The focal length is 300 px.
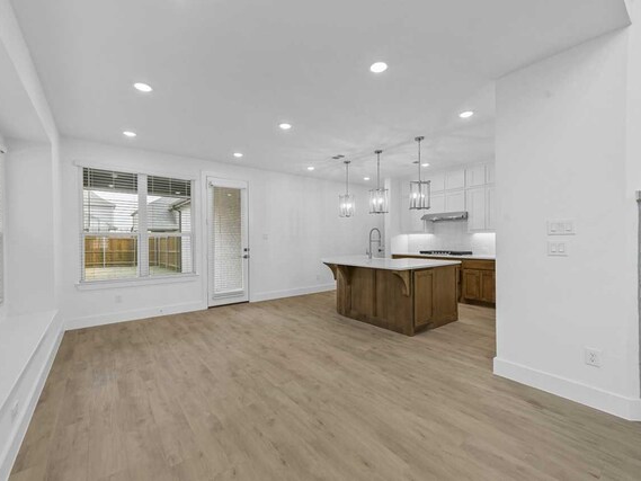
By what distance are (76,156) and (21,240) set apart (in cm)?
160

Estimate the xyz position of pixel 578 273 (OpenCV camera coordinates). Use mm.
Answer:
(1917, 244, 2277)

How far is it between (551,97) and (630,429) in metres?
2.37

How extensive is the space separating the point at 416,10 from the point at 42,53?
272 centimetres

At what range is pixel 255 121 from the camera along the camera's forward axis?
11.9 ft

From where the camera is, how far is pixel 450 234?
22.0 ft

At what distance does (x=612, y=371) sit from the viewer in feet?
7.01

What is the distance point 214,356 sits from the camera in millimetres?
3191

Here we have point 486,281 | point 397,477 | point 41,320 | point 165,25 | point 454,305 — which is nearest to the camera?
point 397,477

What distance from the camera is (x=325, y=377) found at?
2.68 metres

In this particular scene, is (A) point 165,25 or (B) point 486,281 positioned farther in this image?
(B) point 486,281

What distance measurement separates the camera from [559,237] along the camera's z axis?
93.2 inches

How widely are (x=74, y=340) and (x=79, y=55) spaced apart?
3.22 meters

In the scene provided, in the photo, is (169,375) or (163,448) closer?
(163,448)

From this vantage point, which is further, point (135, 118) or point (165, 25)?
point (135, 118)

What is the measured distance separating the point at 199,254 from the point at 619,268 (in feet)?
17.1

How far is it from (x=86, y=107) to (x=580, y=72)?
453 centimetres

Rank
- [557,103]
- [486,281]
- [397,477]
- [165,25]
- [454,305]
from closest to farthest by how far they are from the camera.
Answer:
1. [397,477]
2. [165,25]
3. [557,103]
4. [454,305]
5. [486,281]

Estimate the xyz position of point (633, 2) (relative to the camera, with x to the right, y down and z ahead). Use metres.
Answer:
(2.03, -1.54, 1.99)

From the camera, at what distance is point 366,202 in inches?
319

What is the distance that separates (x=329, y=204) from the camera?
23.6 feet

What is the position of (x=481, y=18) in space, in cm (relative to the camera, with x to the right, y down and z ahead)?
(104, -144, 198)

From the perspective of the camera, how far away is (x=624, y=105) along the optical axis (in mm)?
2067
